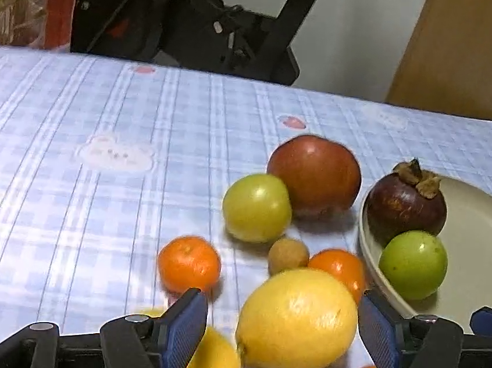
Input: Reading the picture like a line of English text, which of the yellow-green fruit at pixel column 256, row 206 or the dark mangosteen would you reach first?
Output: the yellow-green fruit
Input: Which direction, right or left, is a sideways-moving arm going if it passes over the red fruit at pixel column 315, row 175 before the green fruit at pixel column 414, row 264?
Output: right
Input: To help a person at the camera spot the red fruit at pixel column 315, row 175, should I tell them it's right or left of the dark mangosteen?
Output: left
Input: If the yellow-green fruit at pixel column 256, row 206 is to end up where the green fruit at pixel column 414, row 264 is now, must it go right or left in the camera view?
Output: right
